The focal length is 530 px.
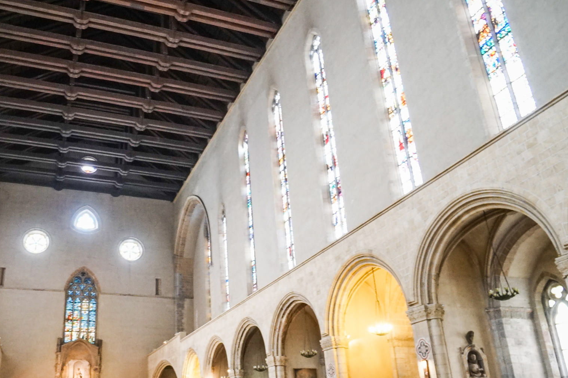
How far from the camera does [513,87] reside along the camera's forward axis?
929cm

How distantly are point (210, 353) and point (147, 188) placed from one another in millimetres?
10381

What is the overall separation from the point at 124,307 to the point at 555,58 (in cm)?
2039

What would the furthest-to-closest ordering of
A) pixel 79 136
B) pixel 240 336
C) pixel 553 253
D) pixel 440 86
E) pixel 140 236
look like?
pixel 140 236 → pixel 79 136 → pixel 240 336 → pixel 553 253 → pixel 440 86

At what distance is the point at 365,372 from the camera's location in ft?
43.5

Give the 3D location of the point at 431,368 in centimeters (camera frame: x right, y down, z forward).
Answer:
(255, 320, 957)

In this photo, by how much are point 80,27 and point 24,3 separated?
1639mm

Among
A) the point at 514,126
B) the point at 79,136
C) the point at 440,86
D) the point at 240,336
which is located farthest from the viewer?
the point at 79,136

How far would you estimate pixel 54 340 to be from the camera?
21.8 meters

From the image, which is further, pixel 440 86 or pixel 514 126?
pixel 440 86

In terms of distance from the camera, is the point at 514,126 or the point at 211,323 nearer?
the point at 514,126

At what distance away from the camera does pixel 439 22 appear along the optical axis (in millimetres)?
10500

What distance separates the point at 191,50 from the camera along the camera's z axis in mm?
18986

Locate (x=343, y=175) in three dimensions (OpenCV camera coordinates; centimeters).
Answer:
(127, -27, 1252)

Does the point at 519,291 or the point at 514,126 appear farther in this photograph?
the point at 519,291

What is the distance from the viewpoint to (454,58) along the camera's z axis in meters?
10.1

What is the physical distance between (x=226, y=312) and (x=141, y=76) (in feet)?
27.5

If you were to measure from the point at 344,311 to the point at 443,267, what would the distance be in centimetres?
241

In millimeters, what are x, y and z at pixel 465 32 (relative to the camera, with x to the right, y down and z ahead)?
(3008, -2630, 10073)

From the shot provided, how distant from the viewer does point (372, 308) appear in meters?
13.9

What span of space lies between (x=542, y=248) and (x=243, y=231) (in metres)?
8.59

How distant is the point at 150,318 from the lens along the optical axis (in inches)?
948

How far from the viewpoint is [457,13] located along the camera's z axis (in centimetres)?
1021
